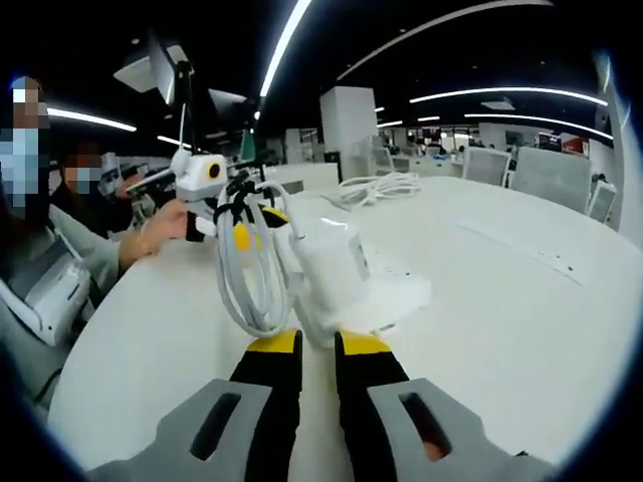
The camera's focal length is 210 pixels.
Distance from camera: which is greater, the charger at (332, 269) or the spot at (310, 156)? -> the spot at (310, 156)
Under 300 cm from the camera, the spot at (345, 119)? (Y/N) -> N
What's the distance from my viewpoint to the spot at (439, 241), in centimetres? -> 25.6 cm
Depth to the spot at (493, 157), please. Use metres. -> 1.098 m
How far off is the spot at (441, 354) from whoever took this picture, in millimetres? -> 106 mm
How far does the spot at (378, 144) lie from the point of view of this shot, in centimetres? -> 334.8 cm
